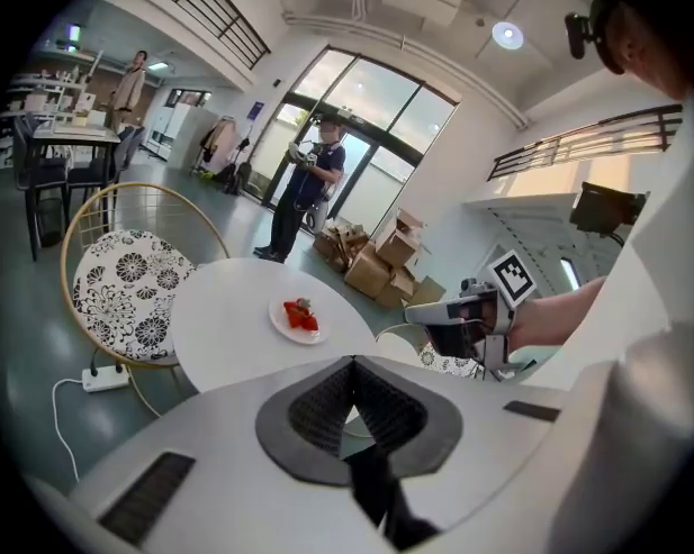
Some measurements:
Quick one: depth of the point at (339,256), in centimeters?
291 cm
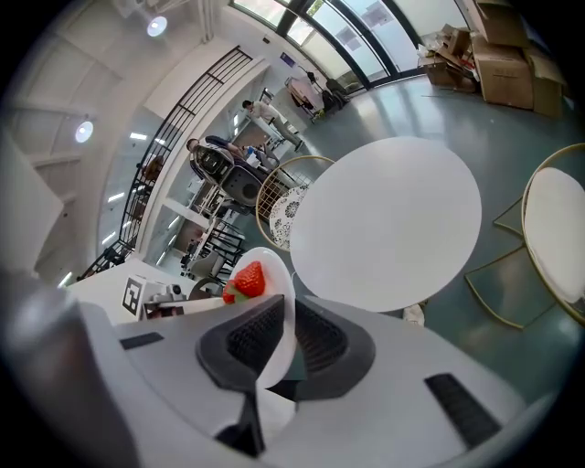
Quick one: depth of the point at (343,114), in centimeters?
252 cm
